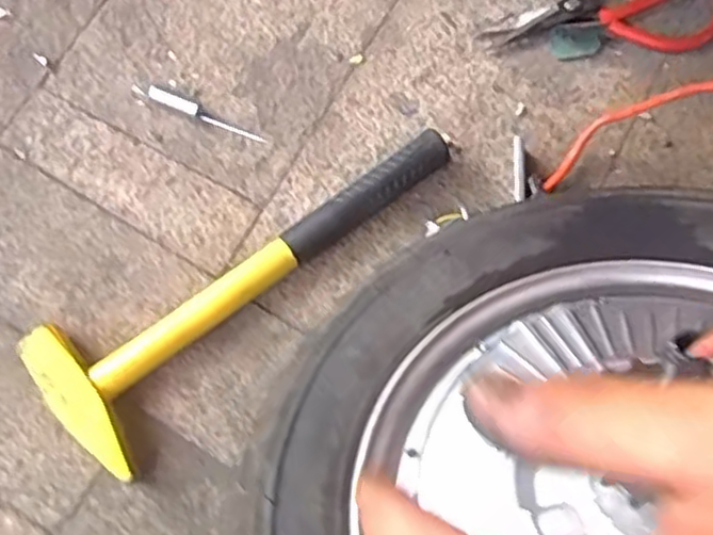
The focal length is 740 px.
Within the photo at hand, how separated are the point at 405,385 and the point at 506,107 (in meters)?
0.252

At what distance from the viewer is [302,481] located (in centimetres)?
35.7

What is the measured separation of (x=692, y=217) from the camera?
410 millimetres

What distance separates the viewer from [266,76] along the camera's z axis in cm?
55.2

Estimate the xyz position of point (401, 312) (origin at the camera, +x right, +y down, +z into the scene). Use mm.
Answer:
(25, 25, 410)

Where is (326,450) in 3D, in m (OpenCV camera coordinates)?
(-0.015, 0.091, 0.366)

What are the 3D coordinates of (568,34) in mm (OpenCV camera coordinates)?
(158, -174, 559)

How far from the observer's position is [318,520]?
0.345 meters

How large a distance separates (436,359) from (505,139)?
208 mm

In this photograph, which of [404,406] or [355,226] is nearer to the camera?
[404,406]

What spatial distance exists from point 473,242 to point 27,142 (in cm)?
33.4

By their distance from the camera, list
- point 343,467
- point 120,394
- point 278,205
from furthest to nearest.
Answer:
point 278,205
point 120,394
point 343,467

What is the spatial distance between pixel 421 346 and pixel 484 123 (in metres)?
0.213

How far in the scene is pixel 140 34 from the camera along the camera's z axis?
0.559m

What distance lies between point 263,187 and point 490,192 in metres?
0.162

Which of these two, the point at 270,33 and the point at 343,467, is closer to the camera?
the point at 343,467

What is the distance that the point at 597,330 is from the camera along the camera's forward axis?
1.230 ft

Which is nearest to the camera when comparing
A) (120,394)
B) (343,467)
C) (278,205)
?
(343,467)

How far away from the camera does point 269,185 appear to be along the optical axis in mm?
529

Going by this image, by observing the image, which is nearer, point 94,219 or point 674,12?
point 94,219

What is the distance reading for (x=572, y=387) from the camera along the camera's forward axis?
162 millimetres

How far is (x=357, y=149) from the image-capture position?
1.758 ft

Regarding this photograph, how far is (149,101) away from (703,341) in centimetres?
42.4
